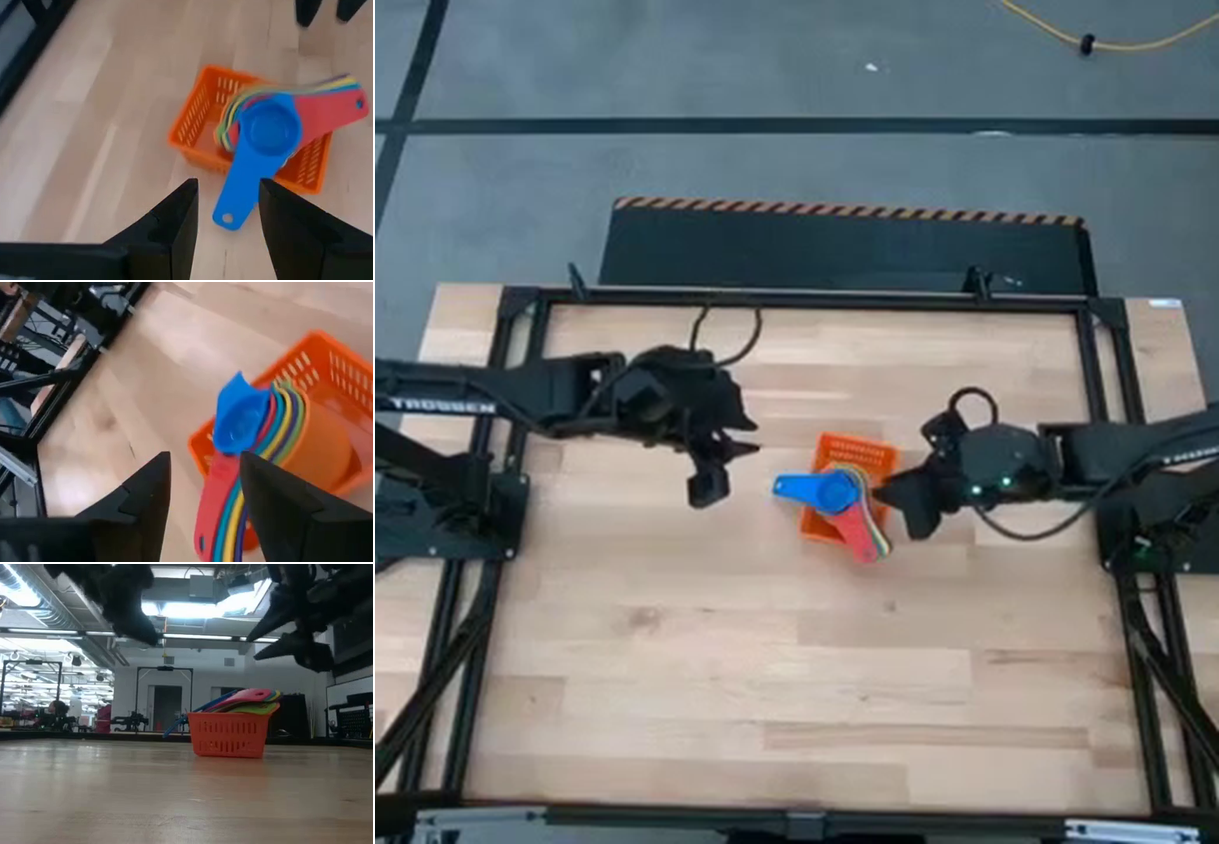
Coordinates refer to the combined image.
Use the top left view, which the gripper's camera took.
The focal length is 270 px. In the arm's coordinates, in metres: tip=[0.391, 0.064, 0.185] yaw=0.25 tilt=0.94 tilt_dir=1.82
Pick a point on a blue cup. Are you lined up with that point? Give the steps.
Blue cup: pixel (272, 128)
Spot straight below the gripper: (215, 265)
Offset right in the image ≈ 0.052 m
Offset up in the image ≈ 0.101 m
Image right, in the arm's axes = (cos(yaw), sin(yaw)) = (cos(0.25), sin(0.25)) = (0.969, 0.247)
Image up, in the arm's axes = (-sin(yaw), cos(yaw)) = (-0.247, 0.969)
Move = offset right * image right + offset up * image up = 0.052 * (0.969, 0.247) + 0.101 * (-0.247, 0.969) = (0.025, 0.111) m
New position = tip + move = (0.391, 0.064) + (0.025, 0.111) = (0.416, 0.175) m
Length of the move = sqrt(0.025^2 + 0.111^2) = 0.114 m
Lined up (within 0.02 m)? 0.114 >= 0.02, so no
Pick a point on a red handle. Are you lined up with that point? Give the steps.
Red handle: pixel (333, 114)
Spot straight below the gripper: (215, 265)
Offset right in the image ≈ 0.112 m
Offset up in the image ≈ 0.116 m
Image right, in the arm's axes = (cos(yaw), sin(yaw)) = (cos(0.25), sin(0.25)) = (0.969, 0.247)
Image up, in the arm's axes = (-sin(yaw), cos(yaw)) = (-0.247, 0.969)
Move = offset right * image right + offset up * image up = 0.112 * (0.969, 0.247) + 0.116 * (-0.247, 0.969) = (0.080, 0.140) m
New position = tip + move = (0.391, 0.064) + (0.080, 0.140) = (0.471, 0.204) m
Length of the move = sqrt(0.080^2 + 0.140^2) = 0.161 m
Lined up (within 0.02 m)? 0.161 >= 0.02, so no
